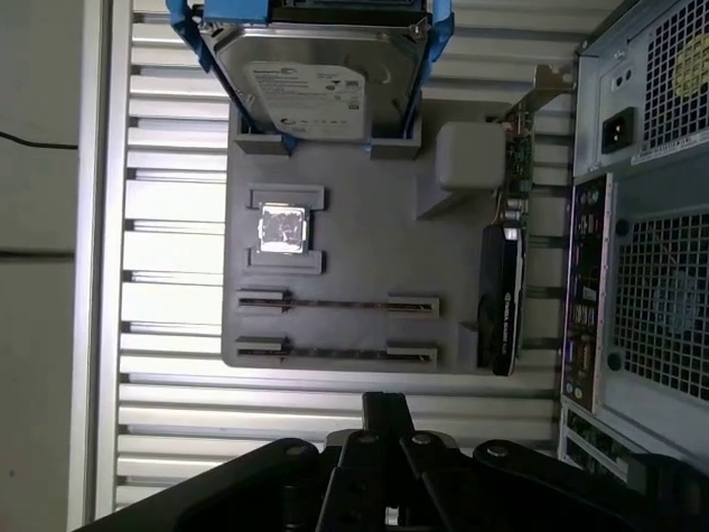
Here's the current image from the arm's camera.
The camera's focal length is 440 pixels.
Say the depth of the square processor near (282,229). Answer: I'd say 32 cm.
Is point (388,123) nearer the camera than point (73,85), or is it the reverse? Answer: I'd say point (388,123).
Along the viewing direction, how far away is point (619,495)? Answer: It's 9 cm away.
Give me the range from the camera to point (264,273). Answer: Around 33 cm.
